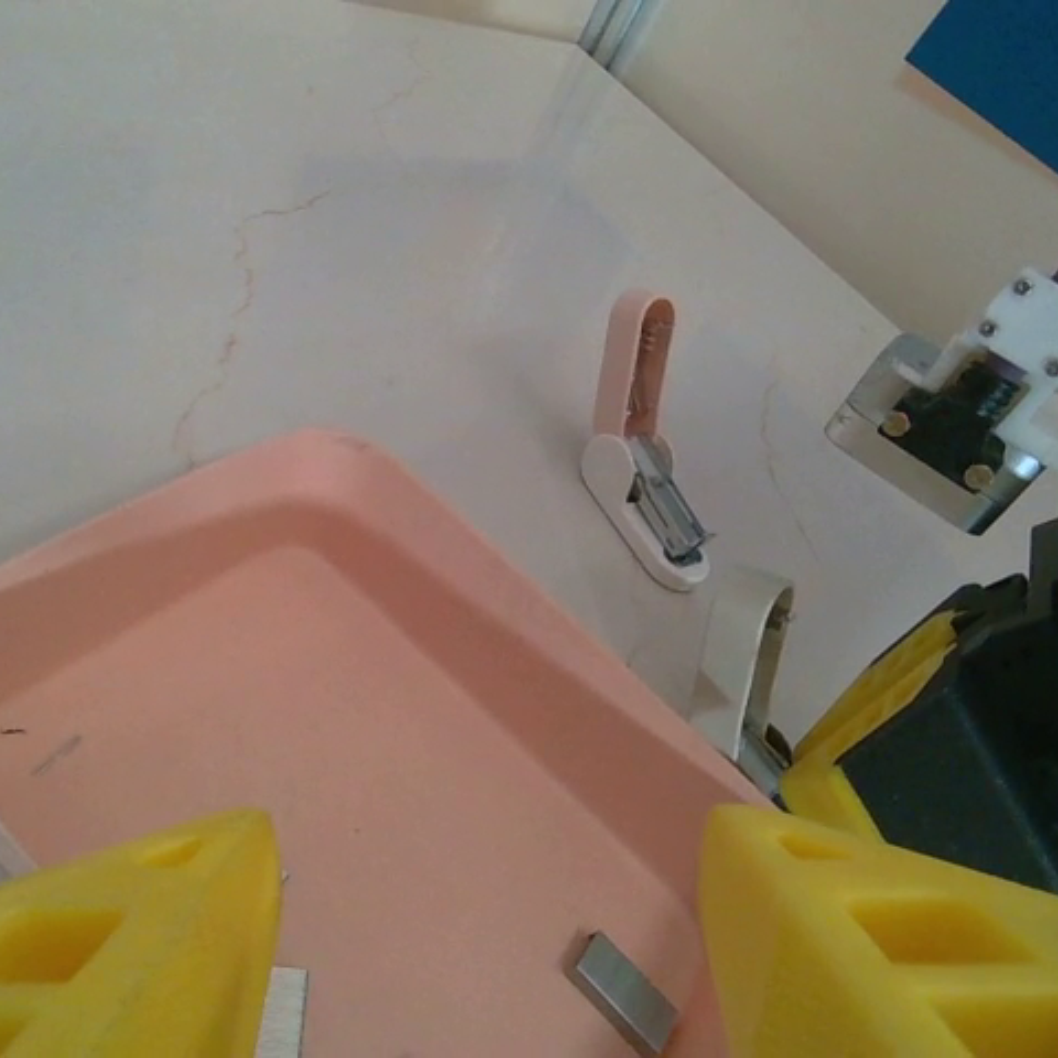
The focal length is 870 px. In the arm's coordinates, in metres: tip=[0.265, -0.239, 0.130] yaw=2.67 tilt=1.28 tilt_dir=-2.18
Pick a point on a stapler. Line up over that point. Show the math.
Stapler: pixel (735, 640)
Spot straight below the gripper: below the picture
Gap right in the picture ≈ 0.100 m
Gap up in the picture ≈ 0.104 m
Picture right, in the arm's axes = (cos(yaw), sin(yaw)) = (cos(2.67), sin(2.67)) = (-0.891, 0.454)
Picture up, in the arm's axes = (-sin(yaw), cos(yaw)) = (-0.454, -0.891)
Move = gap right × picture right + gap up × picture up = 0.100 × (-0.891, 0.454) + 0.104 × (-0.454, -0.891) = (-0.136, -0.047) m
Target = tip + move = (0.265, -0.239) + (-0.136, -0.047) = (0.129, -0.286) m
Distance to move = √((-0.136)² + (-0.047)²) = 0.144 m
Lined up before moving (within 0.02 m)? 0.144 ≥ 0.02, so no
